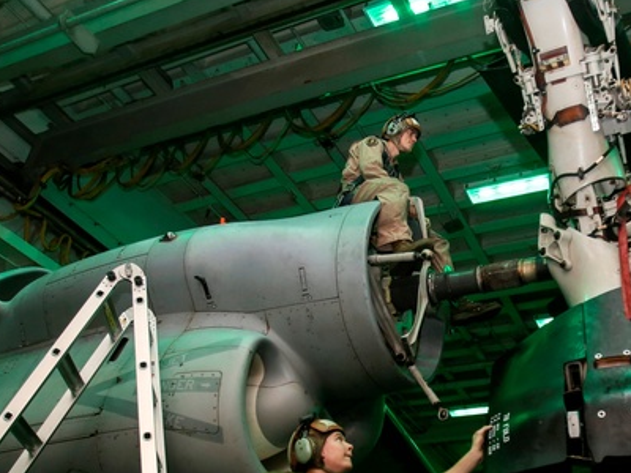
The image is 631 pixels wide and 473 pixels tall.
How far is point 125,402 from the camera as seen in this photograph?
164 inches

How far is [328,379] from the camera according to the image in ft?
14.0

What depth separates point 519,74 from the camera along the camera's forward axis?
480 centimetres

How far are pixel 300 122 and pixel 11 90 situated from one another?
10.3 ft

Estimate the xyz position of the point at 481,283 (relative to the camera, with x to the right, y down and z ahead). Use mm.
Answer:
(1126, 315, 4319)

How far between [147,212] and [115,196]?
0.48m

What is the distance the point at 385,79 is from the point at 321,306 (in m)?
3.08

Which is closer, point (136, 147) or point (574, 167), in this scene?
point (574, 167)

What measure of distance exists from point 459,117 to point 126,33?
132 inches

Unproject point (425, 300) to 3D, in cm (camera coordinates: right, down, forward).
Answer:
(74, 43, 431)

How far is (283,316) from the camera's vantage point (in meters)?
4.39

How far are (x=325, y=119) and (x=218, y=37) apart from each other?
162 centimetres

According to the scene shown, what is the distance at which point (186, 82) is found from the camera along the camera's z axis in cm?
807

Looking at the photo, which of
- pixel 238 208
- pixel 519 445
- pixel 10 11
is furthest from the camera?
pixel 238 208

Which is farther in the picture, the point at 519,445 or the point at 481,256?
the point at 481,256

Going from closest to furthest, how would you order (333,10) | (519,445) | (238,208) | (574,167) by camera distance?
(519,445)
(574,167)
(333,10)
(238,208)

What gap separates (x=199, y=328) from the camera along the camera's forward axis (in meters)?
4.53

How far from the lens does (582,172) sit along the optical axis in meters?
4.23

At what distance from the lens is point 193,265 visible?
189 inches

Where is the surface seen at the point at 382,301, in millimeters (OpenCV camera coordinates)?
(450, 435, 4260)

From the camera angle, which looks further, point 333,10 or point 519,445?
point 333,10

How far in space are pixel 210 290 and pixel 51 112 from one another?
4658 mm

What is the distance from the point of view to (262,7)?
669 centimetres
